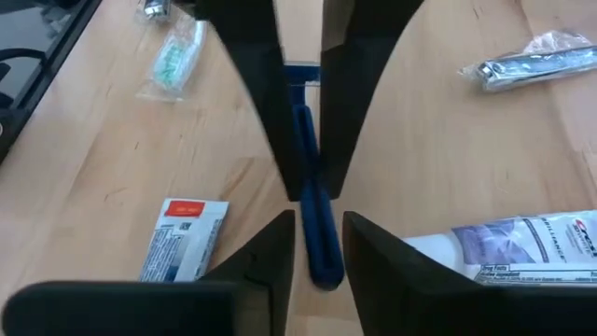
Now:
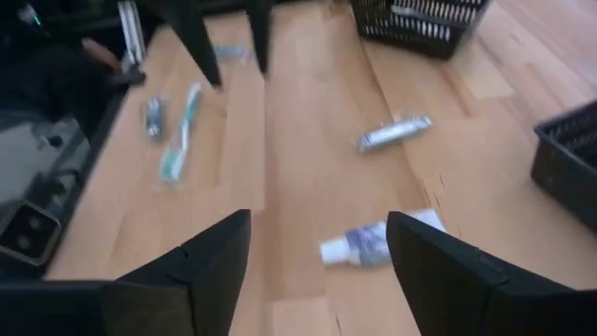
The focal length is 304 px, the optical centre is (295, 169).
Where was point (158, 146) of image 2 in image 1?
[160, 34]
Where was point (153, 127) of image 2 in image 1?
[154, 5]
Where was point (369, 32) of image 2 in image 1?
out of view
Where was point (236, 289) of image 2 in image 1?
on the gripper
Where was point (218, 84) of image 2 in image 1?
out of view
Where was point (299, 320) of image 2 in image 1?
out of view
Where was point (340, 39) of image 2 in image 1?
out of view
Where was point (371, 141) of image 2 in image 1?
[506, 74]
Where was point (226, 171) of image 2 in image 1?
hidden
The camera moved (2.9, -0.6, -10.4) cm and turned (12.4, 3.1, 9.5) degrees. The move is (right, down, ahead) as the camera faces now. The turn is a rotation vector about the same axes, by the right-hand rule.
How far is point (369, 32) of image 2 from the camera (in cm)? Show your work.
In image 1: out of view, so can't triangulate
Depth ~ 40.4 cm
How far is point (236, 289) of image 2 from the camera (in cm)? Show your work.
In image 1: it moves with the camera, so can't triangulate
Depth ~ 8.9 cm
